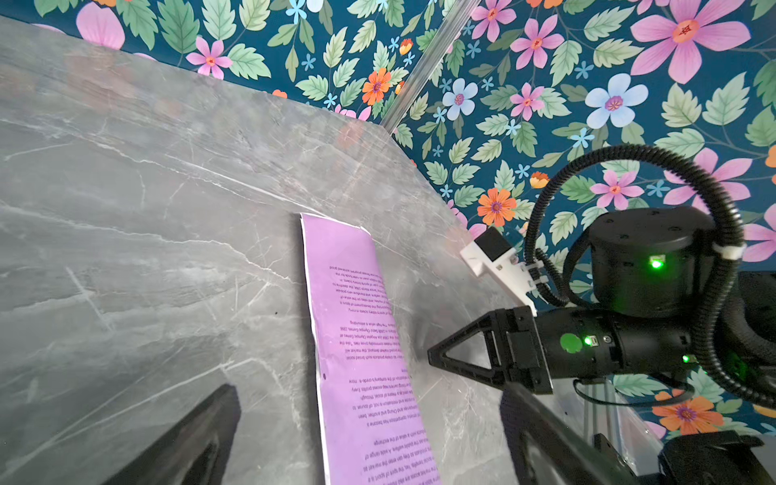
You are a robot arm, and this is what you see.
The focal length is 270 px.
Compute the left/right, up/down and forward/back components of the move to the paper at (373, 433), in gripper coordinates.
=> Left 0.2 cm, then down 14.7 cm, then forward 7.3 cm.
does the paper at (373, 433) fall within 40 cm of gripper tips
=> Yes.
